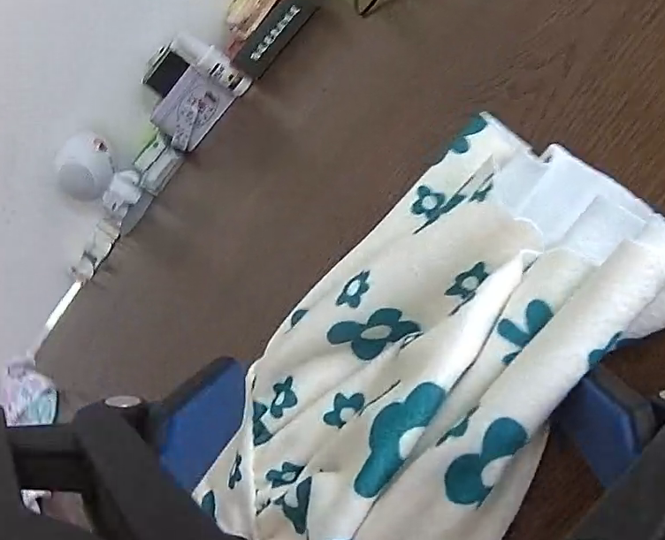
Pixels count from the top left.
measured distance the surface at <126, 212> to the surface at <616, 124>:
696 mm
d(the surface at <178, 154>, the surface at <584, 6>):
582 mm
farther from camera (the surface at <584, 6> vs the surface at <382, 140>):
the surface at <382, 140>
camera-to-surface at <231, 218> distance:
473 mm
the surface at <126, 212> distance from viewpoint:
801 mm
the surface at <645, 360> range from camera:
141 mm
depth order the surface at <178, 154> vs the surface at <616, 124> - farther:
the surface at <178, 154>
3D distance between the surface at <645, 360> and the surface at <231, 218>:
367 mm
